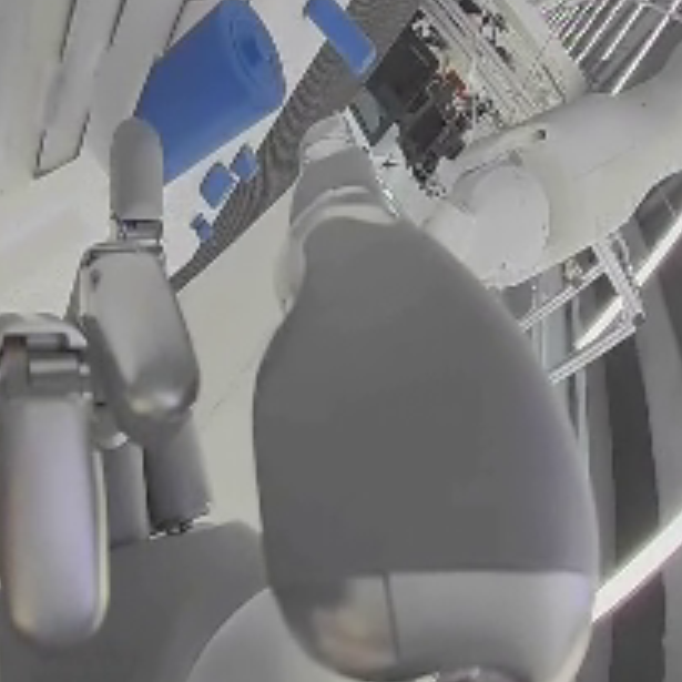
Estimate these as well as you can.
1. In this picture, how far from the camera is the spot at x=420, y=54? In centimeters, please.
around 170.1 centimeters
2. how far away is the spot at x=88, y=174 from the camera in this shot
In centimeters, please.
around 15.3 centimeters
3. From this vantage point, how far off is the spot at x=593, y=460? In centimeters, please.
around 236.4 centimeters
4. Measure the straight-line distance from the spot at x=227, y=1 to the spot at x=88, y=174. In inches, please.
around 3.3 inches
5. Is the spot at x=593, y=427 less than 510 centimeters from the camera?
yes
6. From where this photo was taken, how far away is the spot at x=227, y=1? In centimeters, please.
around 11.5 centimeters
